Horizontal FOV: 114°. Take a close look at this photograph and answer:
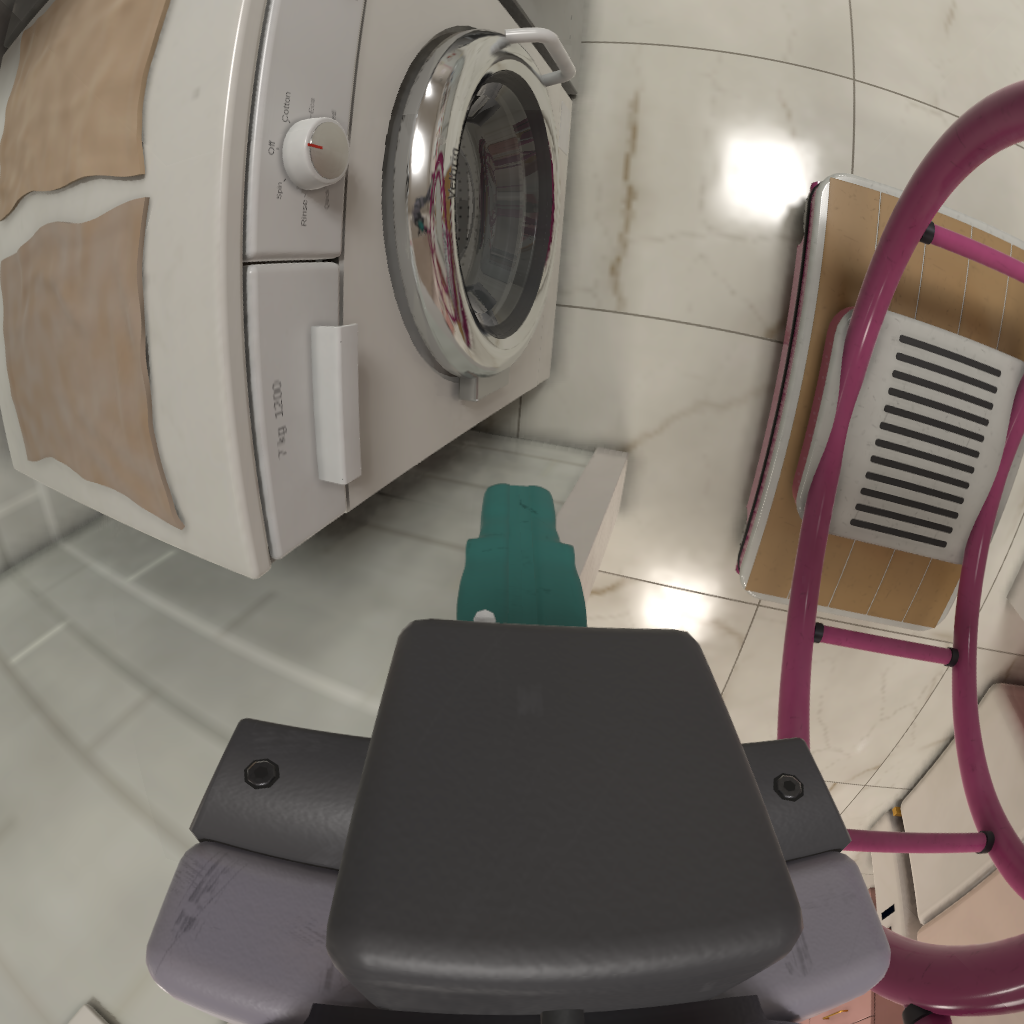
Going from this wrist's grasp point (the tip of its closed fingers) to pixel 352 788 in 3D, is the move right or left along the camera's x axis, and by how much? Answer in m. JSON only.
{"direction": "left", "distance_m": 0.021}

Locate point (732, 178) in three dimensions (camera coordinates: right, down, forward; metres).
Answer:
(0.423, -0.640, 0.776)

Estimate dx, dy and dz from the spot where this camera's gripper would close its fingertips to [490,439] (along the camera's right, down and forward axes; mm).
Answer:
(-49, -159, 955)

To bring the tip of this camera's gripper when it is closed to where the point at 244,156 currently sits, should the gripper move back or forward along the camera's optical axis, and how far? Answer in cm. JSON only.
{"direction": "forward", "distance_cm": 5.6}

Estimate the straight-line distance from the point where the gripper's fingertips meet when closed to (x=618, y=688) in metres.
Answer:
0.128

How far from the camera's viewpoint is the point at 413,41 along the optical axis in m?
0.319

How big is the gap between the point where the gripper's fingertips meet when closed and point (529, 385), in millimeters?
778

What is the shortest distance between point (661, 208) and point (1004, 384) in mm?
705

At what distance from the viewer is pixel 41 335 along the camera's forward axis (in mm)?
330

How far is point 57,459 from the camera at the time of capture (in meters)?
0.387

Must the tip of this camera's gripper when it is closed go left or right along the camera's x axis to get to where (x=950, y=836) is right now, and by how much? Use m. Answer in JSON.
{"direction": "right", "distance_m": 0.554}

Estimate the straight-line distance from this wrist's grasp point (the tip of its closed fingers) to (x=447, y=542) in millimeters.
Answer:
549

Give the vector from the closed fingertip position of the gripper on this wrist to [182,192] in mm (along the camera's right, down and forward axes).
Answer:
(-205, -196, 58)

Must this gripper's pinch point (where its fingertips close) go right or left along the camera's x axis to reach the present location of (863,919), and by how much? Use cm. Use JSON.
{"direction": "right", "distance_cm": 3.7}

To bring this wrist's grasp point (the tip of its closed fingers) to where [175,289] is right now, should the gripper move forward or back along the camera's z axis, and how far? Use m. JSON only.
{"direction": "forward", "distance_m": 0.088}

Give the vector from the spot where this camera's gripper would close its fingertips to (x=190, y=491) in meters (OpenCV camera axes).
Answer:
(-0.236, -0.014, 0.155)

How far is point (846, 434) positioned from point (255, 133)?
32.06 inches

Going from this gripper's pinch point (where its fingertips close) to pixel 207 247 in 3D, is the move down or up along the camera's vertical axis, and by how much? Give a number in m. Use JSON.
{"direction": "up", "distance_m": 0.155}

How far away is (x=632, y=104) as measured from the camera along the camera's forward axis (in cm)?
76.8

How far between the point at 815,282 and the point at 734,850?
0.879 metres
